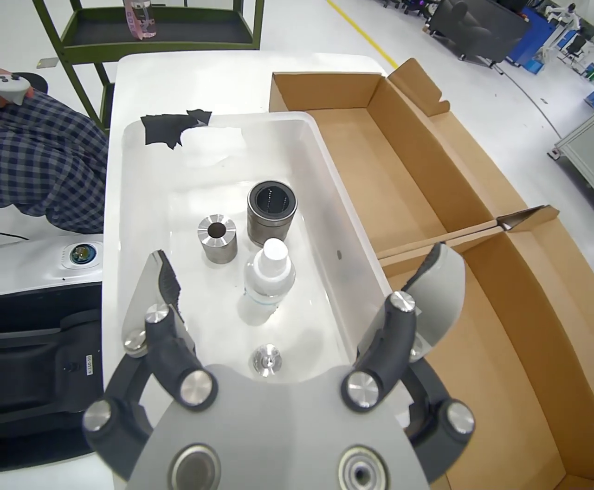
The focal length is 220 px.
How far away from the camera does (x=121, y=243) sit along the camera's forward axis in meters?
0.169

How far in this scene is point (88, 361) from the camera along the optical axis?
43.5cm

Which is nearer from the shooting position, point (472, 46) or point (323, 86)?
point (323, 86)

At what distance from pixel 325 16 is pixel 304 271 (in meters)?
3.180

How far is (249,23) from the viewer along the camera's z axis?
1.937m

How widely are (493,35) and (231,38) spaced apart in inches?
131.81

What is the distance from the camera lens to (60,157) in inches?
15.68

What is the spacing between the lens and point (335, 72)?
357 millimetres

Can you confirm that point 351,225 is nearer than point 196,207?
Yes

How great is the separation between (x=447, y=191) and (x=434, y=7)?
4.695 meters

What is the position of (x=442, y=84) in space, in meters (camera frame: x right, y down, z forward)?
(1.477, -1.446, 2.003)

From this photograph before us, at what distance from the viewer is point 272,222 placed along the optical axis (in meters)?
0.214

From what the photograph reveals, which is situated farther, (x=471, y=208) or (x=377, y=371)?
(x=471, y=208)

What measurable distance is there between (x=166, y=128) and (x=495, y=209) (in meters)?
0.415

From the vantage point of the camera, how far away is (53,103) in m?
0.433

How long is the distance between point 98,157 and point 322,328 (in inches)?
23.52

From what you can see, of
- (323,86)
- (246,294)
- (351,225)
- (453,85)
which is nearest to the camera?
(351,225)

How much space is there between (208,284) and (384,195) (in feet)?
0.916

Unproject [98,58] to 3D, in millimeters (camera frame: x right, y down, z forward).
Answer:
(-615, -572, 658)

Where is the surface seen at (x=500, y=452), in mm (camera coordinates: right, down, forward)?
(233, 240, 205)

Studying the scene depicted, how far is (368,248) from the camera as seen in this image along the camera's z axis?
0.606ft

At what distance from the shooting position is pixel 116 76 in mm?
385

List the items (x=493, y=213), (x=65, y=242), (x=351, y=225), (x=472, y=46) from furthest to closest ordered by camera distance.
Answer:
(x=472, y=46) > (x=65, y=242) > (x=493, y=213) > (x=351, y=225)
